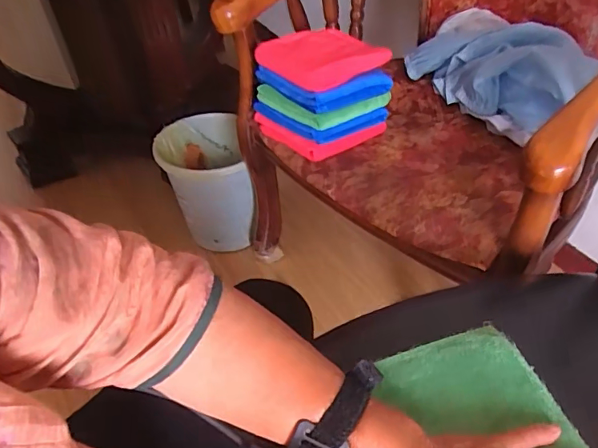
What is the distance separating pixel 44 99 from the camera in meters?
1.602

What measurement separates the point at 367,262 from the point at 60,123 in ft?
3.609

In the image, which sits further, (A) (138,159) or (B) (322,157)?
(A) (138,159)

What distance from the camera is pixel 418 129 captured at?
0.914m

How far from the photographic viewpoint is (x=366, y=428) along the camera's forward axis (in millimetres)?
299

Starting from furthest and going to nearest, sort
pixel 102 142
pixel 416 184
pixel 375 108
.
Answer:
1. pixel 102 142
2. pixel 375 108
3. pixel 416 184

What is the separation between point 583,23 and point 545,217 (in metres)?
0.465

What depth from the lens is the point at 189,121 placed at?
1325mm

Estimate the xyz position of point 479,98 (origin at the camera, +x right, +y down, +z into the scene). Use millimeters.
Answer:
(324, -225, 834)

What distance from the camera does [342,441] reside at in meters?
0.295

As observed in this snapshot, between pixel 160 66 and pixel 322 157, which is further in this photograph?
pixel 160 66

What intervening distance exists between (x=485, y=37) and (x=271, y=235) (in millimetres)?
659

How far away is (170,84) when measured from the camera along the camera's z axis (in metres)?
1.569

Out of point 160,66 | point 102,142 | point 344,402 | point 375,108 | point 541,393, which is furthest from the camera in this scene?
point 102,142

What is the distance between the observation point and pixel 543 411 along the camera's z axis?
14.44 inches

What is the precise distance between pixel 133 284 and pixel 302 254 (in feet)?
3.417

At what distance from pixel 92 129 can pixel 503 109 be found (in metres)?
1.315

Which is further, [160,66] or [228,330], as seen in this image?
[160,66]

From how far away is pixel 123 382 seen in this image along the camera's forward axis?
1.034 feet

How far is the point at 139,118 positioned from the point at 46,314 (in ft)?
5.043

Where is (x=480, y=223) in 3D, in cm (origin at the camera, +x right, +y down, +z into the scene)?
(25.4, -0.1, 64.3)

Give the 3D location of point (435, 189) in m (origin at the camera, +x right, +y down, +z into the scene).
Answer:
(0.216, -0.055, 0.736)

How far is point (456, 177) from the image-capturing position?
0.754 metres
